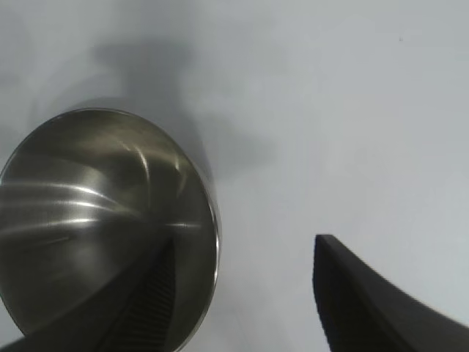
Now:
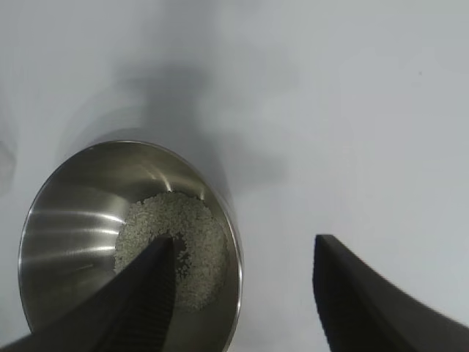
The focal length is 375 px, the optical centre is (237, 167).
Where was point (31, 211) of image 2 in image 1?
[0, 183]
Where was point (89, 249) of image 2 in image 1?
[64, 222]
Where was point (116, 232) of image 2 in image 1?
[92, 205]
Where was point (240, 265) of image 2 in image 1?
[218, 237]
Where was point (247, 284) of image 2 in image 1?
[225, 256]
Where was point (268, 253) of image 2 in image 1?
[246, 225]
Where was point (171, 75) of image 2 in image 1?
[147, 42]
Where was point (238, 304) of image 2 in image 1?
[215, 274]
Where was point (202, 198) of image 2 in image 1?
[180, 170]
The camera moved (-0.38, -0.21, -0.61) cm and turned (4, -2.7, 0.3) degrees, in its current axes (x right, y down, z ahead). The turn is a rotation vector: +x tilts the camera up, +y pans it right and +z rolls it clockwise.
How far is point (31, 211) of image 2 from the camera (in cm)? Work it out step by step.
In image 1: (0, 183)
Lens distortion: small
Corrected for the turn = (0, 183) rotated by (-4, 2.7, -0.3) degrees = (23, 210)
Disparity in x = 23 − 31 = -8 px, too small to triangulate
Depth ≈ 31.8 cm
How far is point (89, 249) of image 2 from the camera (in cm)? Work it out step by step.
In image 1: (64, 222)
Lens distortion: small
Corrected for the turn = (64, 222) rotated by (-4, 2.7, -0.3) degrees = (83, 249)
Disparity in x = 83 − 89 = -6 px, too small to triangulate
Depth ≈ 36.4 cm
